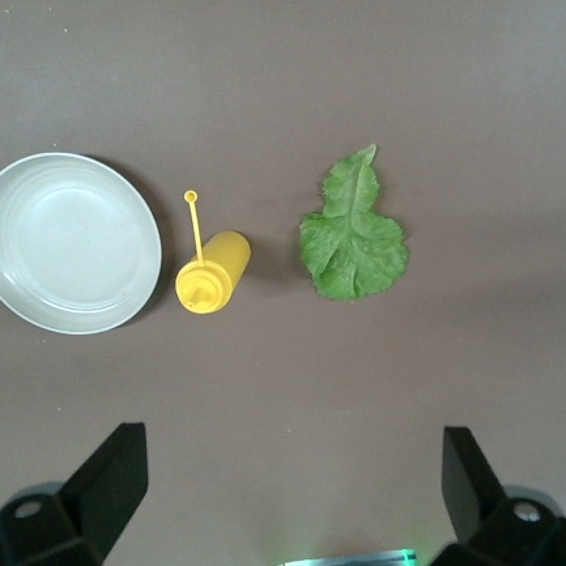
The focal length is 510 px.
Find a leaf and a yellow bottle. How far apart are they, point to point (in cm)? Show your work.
Leaf: at (353, 252), depth ≈ 54.7 cm
Yellow bottle: at (205, 281), depth ≈ 41.5 cm
Difference in the image plane ≈ 12.9 cm
Depth difference = 54.7 - 41.5 = 13.2 cm
Distance = √(difference in the image plane² + depth difference²) = √(12.9² + 13.2²) = 18.5 cm
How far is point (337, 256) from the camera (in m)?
0.548
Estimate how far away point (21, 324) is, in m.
0.582
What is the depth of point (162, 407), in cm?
60.8
